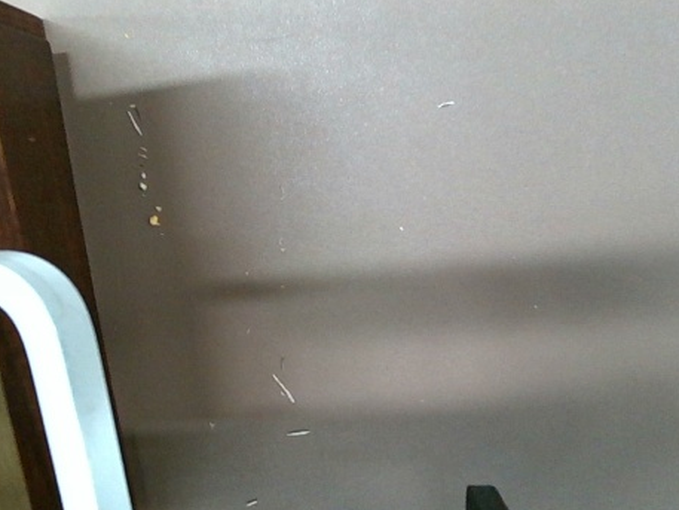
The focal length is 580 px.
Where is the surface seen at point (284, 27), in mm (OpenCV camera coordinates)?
(-24, -97, 250)

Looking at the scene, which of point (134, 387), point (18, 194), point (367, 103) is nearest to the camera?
point (18, 194)

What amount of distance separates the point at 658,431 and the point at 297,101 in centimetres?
22.0

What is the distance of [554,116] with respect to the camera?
0.242m

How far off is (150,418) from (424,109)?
0.661ft

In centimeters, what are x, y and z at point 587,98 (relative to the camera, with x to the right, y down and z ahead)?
(10.2, -6.4, 23.9)

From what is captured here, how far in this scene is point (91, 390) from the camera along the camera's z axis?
11.4 cm

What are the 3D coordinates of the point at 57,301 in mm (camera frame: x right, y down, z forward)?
(-55, 9, 111)

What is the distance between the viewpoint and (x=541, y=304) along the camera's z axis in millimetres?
256

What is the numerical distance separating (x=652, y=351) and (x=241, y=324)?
18.7 cm

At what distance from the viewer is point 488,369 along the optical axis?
10.38 inches

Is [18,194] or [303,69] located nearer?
[18,194]

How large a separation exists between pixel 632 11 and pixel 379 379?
0.614 ft

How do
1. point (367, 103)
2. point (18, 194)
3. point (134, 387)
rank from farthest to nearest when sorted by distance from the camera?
point (134, 387)
point (367, 103)
point (18, 194)

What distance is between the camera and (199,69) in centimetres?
25.8

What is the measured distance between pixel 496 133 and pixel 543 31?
0.141 ft

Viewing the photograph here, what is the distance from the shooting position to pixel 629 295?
0.250m

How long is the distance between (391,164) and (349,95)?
0.034 metres

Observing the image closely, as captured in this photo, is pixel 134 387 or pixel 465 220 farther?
pixel 134 387

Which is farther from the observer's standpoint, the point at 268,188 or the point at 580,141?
the point at 268,188

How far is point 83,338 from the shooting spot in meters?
0.114

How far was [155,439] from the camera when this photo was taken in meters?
0.292

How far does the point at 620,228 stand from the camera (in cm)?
24.6
